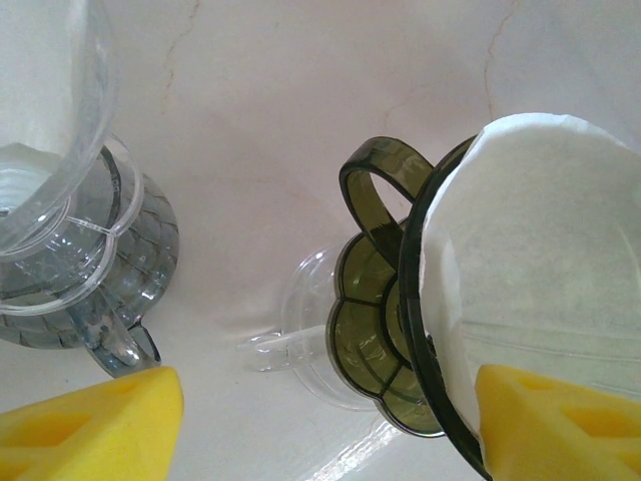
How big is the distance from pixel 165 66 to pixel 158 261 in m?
0.147

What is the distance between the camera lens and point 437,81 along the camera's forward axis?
0.341 metres

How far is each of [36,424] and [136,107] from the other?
0.238 m

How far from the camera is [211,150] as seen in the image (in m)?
0.269

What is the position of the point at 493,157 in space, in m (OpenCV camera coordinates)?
(0.048, -0.023, 0.110)

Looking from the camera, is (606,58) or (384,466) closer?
(384,466)

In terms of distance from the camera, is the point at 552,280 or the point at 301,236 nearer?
the point at 552,280

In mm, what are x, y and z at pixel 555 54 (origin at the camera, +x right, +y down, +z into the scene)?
(237, -187, 394)

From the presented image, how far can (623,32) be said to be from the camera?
434mm

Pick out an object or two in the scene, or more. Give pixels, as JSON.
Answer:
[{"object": "clear cup", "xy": [50, 90]}, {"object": "grey-tinted clear dripper", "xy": [95, 271]}]

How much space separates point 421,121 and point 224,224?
0.183 metres

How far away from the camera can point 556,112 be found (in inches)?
14.72

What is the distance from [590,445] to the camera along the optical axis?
0.058m

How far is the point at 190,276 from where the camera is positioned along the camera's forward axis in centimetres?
24.5

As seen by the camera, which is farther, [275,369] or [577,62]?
[577,62]

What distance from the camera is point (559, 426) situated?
6.4 cm

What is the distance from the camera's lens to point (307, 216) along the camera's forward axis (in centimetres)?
27.7

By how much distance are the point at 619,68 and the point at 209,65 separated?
425 mm
